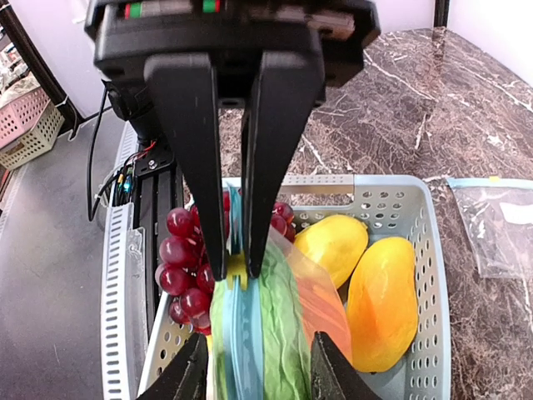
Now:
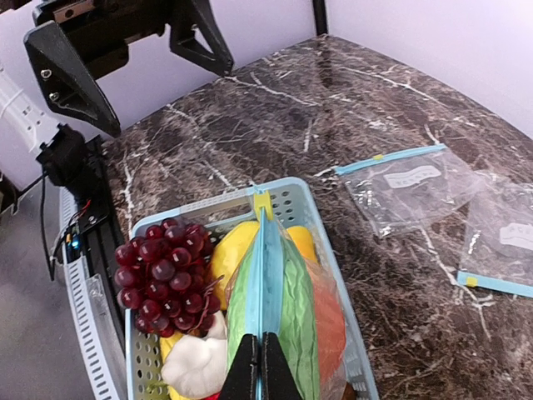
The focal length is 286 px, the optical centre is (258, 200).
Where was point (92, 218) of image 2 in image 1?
[152, 163]
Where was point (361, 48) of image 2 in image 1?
[482, 52]
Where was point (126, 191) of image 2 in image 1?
hidden
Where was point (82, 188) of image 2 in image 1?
[149, 128]
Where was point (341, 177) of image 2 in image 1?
[451, 191]
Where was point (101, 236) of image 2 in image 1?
[157, 184]
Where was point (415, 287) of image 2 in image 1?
[501, 347]
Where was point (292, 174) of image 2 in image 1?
[398, 171]
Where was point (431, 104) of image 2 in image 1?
out of view
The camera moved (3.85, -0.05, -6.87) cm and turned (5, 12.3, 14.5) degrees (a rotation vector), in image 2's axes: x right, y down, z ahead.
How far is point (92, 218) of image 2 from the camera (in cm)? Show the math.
Match in image 1: (152, 163)
Lens distortion: too large to triangulate
Estimated depth ≈ 44.7 cm
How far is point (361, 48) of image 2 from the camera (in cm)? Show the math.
Match in image 1: (482, 52)
Lens distortion: too large to triangulate
Estimated depth ≈ 64.8 cm
